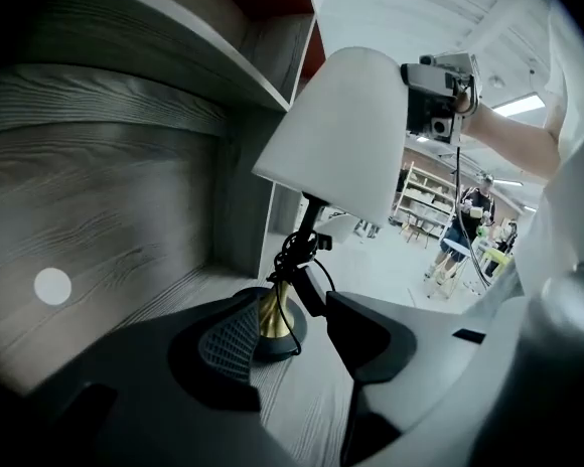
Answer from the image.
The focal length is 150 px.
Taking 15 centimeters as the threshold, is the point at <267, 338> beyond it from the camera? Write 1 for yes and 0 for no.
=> 1
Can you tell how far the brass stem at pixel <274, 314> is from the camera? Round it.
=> About 22 centimeters.
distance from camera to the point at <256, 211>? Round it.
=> About 28 centimeters.
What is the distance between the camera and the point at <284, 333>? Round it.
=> It's 22 centimeters away.
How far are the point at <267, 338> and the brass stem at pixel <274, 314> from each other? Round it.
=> Looks like 4 centimeters.
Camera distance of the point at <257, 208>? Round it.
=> Maybe 28 centimeters.
